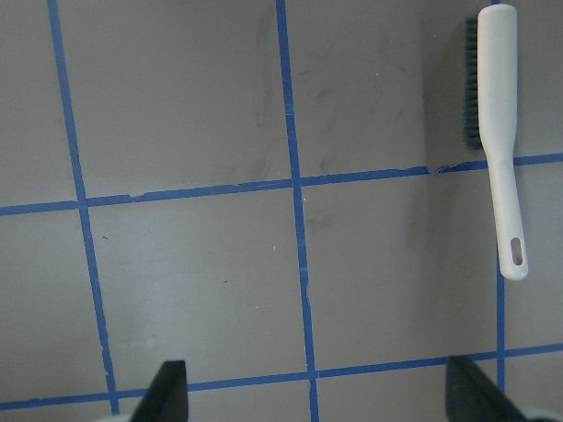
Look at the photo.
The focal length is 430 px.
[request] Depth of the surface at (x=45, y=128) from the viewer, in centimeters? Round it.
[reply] I'd say 47 cm.
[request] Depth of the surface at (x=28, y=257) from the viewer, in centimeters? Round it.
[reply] I'd say 49 cm.
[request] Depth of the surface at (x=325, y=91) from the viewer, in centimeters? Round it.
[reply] I'd say 47 cm.
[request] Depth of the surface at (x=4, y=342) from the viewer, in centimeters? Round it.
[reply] I'd say 51 cm.
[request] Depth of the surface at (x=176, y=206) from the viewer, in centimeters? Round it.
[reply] I'd say 49 cm.
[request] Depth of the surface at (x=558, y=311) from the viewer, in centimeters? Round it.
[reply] I'd say 52 cm.
